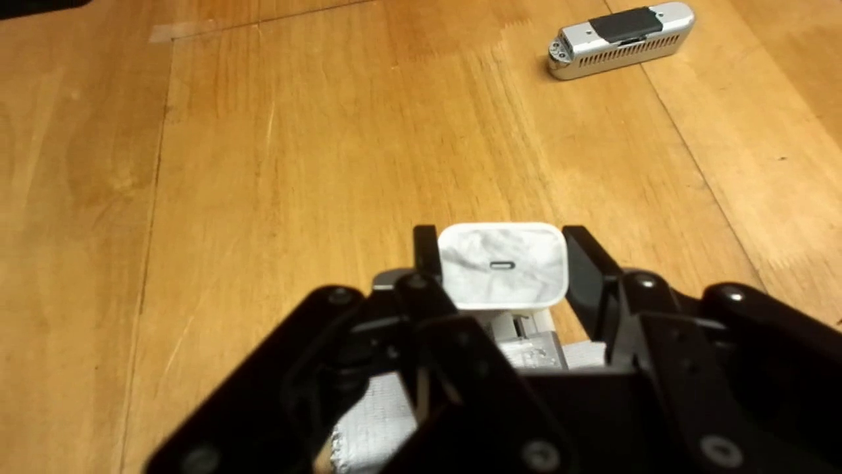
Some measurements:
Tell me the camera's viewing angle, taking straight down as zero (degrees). Approximately 29°.
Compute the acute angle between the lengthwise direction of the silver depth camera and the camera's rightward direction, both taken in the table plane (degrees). Approximately 13°.
